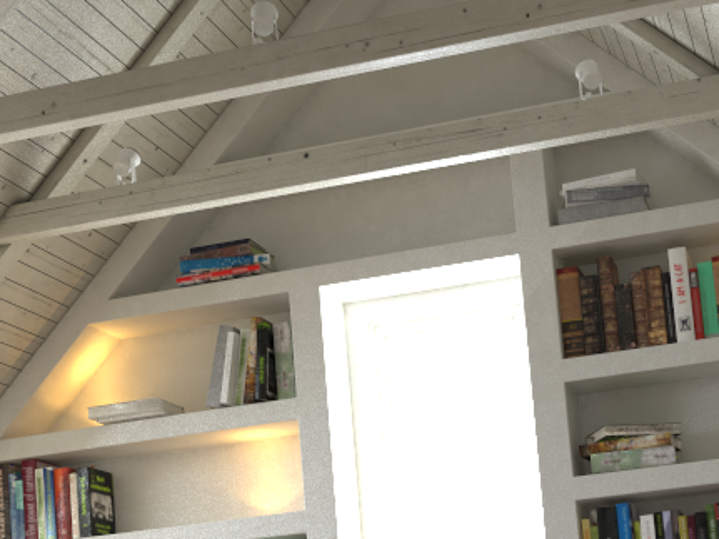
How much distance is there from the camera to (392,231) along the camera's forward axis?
15.0ft

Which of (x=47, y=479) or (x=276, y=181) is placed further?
(x=47, y=479)

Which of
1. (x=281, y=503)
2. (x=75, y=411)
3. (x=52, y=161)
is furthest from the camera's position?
(x=75, y=411)

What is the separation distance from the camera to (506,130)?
3.72 m

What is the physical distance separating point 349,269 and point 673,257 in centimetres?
94

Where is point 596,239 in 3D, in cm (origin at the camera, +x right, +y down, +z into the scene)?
(66, -8, 413)

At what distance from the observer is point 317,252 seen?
4.63m

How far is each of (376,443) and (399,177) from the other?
0.81 meters

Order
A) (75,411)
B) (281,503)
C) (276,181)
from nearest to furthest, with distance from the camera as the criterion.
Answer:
(276,181), (281,503), (75,411)

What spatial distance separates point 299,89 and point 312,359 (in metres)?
0.89

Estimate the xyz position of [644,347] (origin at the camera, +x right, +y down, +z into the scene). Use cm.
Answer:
(78, 21, 401)

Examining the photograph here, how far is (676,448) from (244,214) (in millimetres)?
1581

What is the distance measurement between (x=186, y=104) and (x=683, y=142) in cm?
150

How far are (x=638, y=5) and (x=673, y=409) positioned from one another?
1.46 m

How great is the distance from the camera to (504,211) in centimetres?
446

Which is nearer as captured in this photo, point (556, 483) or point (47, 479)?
point (556, 483)

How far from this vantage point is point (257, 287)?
444 cm

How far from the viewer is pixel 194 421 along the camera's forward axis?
173 inches

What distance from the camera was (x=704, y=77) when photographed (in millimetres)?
3589

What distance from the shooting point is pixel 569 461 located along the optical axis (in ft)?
13.1

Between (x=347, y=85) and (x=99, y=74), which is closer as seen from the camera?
(x=99, y=74)

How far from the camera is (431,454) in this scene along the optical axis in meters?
4.51

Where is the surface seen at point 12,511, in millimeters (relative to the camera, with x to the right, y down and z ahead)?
(-1062, 741, 4546)
